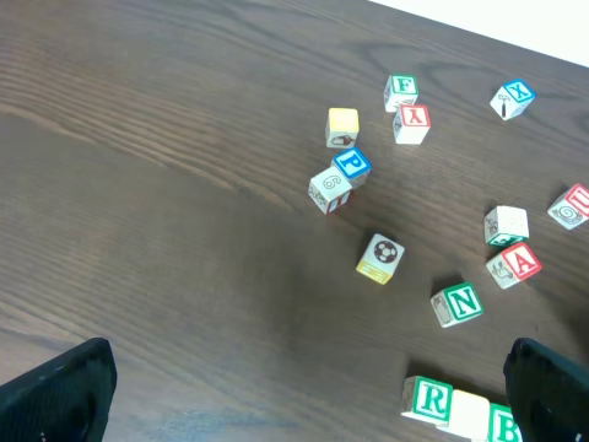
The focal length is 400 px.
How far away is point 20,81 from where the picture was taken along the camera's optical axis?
0.450 m

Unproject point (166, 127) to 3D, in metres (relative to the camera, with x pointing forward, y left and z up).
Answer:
(0.435, 0.138, 0.102)

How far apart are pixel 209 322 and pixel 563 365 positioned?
0.308 meters

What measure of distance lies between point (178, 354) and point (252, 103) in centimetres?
27.8

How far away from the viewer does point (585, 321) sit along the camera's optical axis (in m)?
0.369

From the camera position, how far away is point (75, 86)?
45.2 centimetres

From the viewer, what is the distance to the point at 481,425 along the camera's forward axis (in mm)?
298

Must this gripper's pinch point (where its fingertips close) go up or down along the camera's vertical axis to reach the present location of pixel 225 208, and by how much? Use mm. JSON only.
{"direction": "up", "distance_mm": 47}

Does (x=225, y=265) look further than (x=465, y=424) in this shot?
Yes

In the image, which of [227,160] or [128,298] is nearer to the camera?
[128,298]

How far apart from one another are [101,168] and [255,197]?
0.523 feet

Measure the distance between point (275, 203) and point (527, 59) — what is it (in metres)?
0.402

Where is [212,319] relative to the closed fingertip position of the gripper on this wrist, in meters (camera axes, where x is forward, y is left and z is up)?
(0.254, 0.073, -0.052)

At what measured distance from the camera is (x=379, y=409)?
32.6 centimetres

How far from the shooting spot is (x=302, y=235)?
1.278 feet

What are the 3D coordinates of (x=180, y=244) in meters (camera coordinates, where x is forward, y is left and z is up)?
(0.378, 0.106, -0.022)

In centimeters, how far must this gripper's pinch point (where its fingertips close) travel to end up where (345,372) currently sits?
26.3

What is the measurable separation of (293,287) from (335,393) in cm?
9.6

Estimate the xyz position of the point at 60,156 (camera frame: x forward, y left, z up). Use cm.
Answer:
(41.1, 23.8, 6.6)

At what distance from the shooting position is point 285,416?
12.60 inches

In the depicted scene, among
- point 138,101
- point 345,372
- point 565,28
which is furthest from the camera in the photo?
point 565,28

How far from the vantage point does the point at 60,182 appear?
39.8 cm

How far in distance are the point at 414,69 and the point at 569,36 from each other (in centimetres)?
21.2

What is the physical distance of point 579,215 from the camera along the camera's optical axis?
1.278ft

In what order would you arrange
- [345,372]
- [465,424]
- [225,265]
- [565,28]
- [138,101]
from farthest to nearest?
1. [565,28]
2. [138,101]
3. [225,265]
4. [345,372]
5. [465,424]

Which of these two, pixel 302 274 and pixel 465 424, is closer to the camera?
pixel 465 424

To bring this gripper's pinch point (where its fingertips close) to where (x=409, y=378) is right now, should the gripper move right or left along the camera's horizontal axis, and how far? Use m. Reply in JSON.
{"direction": "right", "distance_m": 0.096}
